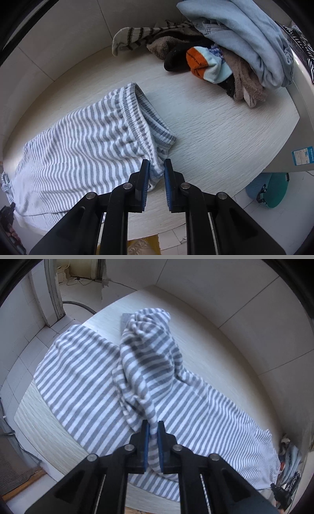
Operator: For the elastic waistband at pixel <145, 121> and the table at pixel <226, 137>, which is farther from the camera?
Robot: the table
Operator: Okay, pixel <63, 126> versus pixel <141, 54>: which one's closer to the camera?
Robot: pixel <63, 126>
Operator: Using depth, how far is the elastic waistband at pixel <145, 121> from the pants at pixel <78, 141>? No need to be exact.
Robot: 11 cm
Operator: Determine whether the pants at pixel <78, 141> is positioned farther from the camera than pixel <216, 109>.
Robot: no
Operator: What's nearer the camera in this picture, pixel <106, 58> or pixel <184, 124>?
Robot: pixel <184, 124>
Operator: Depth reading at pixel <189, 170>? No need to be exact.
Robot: 16 cm
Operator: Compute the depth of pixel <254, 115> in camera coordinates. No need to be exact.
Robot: 18 cm
